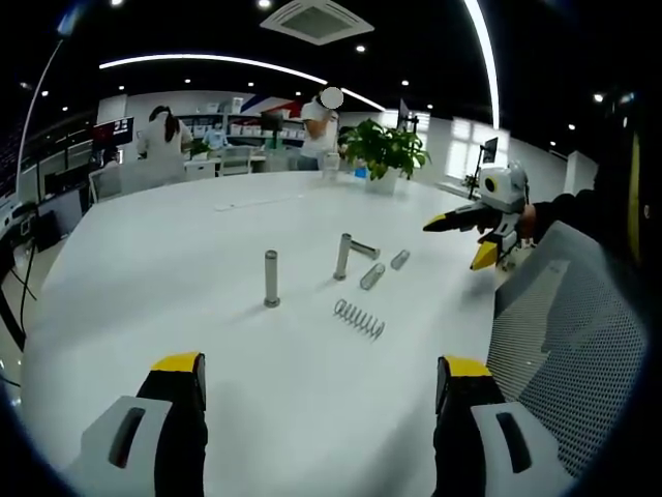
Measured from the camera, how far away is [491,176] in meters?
0.250

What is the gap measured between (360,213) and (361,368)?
0.463 meters

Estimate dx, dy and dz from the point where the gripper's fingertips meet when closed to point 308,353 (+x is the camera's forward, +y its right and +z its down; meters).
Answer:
(0.056, -0.018, 0.023)

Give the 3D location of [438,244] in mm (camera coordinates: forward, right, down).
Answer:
(439, 246, -26)

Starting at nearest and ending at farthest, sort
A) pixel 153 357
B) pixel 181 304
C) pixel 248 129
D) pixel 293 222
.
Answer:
pixel 153 357 < pixel 181 304 < pixel 293 222 < pixel 248 129

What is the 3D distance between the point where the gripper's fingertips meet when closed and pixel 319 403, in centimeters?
4.9

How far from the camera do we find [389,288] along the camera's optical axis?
0.272 metres

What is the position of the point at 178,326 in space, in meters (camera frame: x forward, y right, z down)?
(0.168, -0.143, 0.068)

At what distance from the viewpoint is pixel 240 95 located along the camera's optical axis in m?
4.327

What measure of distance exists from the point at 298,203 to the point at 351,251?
0.309m

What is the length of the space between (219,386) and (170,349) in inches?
2.43

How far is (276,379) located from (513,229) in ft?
1.088

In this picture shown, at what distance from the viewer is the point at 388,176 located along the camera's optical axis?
0.889m

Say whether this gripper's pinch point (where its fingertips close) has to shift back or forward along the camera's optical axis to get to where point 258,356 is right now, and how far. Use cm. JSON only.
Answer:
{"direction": "forward", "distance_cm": 4.5}

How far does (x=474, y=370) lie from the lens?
7.9cm

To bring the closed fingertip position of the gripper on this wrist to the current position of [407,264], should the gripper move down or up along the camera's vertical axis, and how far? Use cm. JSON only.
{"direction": "up", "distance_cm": 4.5}

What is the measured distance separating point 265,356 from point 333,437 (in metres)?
0.086

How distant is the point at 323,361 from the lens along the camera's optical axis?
0.166m

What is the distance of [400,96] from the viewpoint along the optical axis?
4266 millimetres

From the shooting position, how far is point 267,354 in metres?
0.164

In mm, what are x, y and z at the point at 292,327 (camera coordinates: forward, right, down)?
(197, -32, 67)

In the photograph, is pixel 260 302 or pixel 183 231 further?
pixel 183 231

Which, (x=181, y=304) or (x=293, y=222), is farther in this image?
(x=293, y=222)

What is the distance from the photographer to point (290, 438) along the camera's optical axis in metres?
0.103

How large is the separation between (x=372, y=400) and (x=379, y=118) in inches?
265.79

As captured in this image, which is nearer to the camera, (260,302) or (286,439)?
(286,439)

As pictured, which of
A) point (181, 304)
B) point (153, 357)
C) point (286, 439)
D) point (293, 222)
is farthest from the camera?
point (293, 222)
